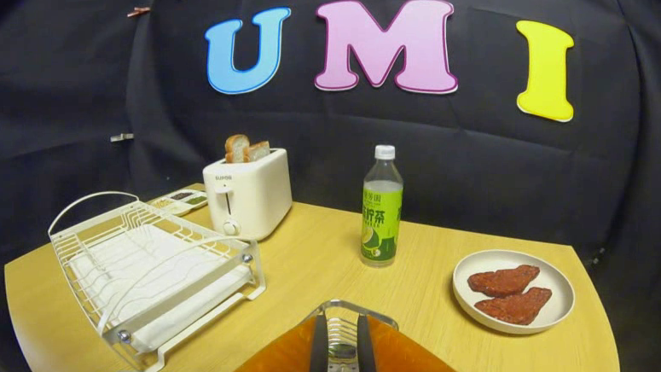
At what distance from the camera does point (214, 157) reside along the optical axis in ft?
2.815

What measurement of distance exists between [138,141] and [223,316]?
0.968m

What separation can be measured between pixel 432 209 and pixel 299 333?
0.613 meters

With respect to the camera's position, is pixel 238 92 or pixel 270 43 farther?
pixel 238 92

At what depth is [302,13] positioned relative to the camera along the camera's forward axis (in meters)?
0.615

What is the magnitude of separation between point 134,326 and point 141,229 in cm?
40.4

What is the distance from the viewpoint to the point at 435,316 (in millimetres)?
308

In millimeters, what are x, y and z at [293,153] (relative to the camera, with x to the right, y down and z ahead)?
(-100, -103, 748)

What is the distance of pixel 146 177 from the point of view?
0.963 meters

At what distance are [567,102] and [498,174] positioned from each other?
299 mm

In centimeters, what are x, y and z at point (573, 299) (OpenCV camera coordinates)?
(33.7, 17.2, 24.3)

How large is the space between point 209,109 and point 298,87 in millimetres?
326

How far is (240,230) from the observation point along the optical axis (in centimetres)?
49.1

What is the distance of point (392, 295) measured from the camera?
360 mm

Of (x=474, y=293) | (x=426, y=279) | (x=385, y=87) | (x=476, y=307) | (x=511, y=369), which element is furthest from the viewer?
(x=385, y=87)

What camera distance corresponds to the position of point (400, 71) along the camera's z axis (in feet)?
1.930

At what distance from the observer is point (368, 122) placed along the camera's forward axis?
656 mm

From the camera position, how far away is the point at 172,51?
788 mm

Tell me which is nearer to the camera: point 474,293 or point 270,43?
point 474,293

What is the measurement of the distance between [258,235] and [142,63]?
0.987 meters

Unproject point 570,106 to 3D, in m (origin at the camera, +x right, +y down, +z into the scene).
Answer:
(0.582, -0.245, 0.469)

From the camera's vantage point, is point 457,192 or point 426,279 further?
point 457,192

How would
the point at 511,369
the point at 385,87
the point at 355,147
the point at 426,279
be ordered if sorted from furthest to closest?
the point at 355,147
the point at 385,87
the point at 426,279
the point at 511,369
